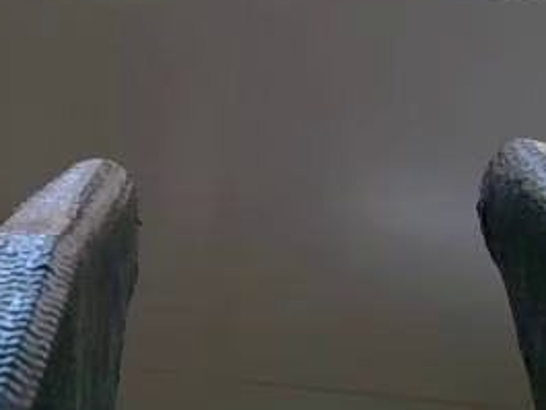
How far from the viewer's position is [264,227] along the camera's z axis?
43.9 centimetres

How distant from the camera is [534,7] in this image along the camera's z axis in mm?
406

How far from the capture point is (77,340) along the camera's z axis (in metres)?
0.07

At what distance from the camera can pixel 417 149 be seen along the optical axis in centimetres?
42.9

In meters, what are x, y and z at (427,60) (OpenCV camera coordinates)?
(0.076, -0.072, 0.412)

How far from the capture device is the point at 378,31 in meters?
0.41

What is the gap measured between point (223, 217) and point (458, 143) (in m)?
0.13

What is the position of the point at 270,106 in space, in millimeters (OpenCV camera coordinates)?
(-1, -50, 415)

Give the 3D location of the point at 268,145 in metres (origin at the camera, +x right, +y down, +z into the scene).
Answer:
(-0.002, -0.031, 0.423)

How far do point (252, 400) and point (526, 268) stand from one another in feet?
1.31

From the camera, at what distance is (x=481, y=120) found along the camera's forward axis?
426mm

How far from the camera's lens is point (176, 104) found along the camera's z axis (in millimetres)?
412

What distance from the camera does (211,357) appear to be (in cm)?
46.6

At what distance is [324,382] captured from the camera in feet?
1.56
